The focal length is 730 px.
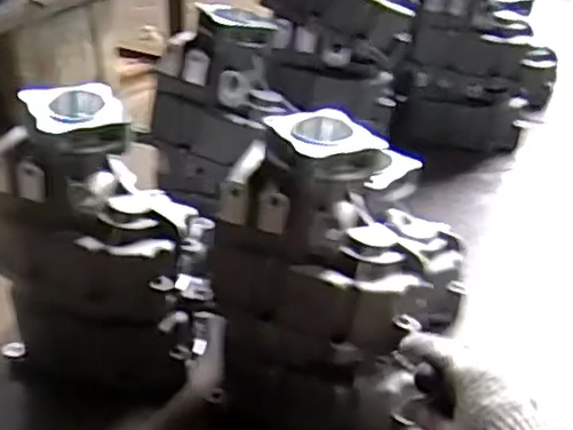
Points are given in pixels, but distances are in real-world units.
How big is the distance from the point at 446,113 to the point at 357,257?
0.749m

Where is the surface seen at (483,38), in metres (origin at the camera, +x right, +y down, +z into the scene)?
(0.334, -0.300, 1.267)

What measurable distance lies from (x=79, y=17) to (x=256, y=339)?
5.752 ft

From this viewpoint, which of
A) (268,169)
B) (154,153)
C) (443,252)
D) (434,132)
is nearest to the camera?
(268,169)

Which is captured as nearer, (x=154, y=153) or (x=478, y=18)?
(x=154, y=153)

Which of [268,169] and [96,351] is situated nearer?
[268,169]

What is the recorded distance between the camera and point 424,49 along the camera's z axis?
4.337 feet

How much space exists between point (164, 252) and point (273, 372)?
0.170 meters

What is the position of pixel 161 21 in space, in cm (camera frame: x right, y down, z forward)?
(-42.1, -65.4, 249.3)

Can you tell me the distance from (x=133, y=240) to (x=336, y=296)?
221mm

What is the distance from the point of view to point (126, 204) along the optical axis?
2.559ft

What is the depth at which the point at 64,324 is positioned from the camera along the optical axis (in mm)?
838

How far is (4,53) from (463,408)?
2.055 metres

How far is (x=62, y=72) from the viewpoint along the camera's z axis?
89.67 inches

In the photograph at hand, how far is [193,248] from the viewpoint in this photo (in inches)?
33.04

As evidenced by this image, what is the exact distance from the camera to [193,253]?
0.826 metres

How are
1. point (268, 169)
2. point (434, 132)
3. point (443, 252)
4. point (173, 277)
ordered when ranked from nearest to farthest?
point (268, 169) → point (173, 277) → point (443, 252) → point (434, 132)

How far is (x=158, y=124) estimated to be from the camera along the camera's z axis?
103.9 centimetres

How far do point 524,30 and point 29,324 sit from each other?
3.091 ft

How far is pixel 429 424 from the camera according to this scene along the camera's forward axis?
0.489 meters

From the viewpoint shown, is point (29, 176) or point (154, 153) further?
point (154, 153)

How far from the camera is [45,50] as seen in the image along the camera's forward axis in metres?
2.231

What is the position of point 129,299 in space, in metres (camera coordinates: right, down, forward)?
(-0.168, 0.090, 0.780)
